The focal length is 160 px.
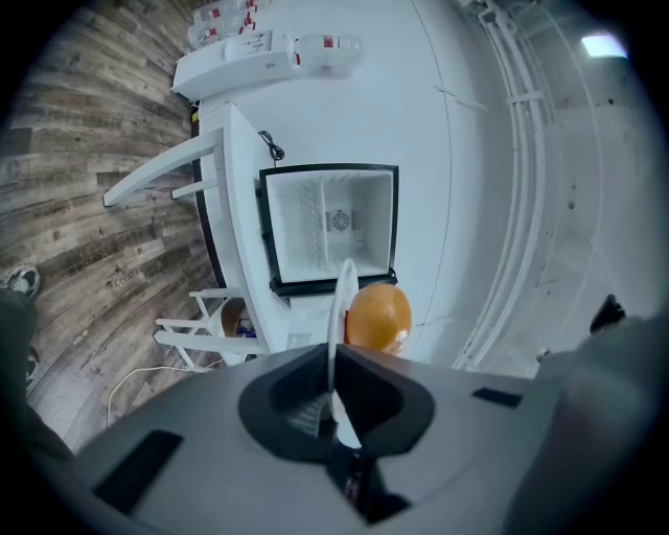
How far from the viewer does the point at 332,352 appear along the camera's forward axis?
0.101m

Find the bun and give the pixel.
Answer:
(377, 318)

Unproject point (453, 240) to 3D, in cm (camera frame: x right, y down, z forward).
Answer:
(120.6, -26.7, 136.7)

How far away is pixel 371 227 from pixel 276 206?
0.425 metres

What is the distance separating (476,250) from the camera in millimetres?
1427

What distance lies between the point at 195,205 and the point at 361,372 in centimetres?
144.5

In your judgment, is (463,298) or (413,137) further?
(463,298)

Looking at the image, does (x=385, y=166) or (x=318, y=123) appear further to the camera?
(x=318, y=123)

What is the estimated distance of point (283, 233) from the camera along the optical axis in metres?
0.671

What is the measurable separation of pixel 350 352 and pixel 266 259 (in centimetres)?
52.0

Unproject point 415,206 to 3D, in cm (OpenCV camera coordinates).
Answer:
(68.7, -51.5, 119.7)

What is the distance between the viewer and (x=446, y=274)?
1517mm

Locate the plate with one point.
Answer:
(342, 312)

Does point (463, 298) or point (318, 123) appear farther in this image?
point (463, 298)

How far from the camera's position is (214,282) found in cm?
115.1

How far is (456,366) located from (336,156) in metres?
3.038

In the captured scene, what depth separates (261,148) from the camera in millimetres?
502

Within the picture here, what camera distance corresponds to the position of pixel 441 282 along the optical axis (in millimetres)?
1553

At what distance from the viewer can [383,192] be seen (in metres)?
0.549
